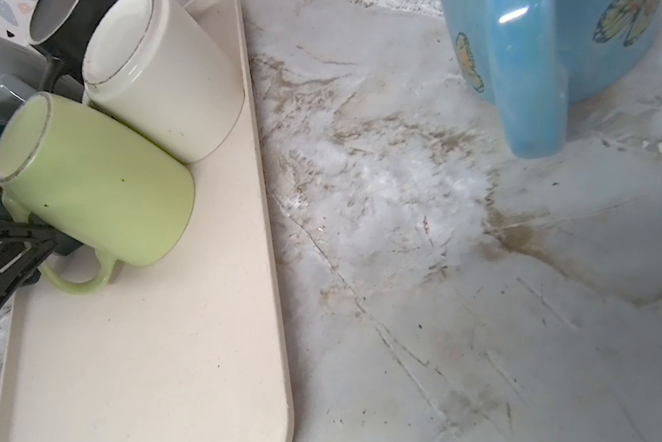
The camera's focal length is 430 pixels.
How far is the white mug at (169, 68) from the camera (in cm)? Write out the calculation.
Physical size ≈ 7.6 cm
Edges: (132, 128), (197, 24)
Size in the image = √((197 − 132)² + (128 − 24)²) = 123 px
Depth = focal length × physical size / size in the image = 430 × 7.6 / 123 = 26.6 cm
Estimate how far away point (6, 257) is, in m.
0.26
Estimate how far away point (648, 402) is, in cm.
15.5
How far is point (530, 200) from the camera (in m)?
0.20
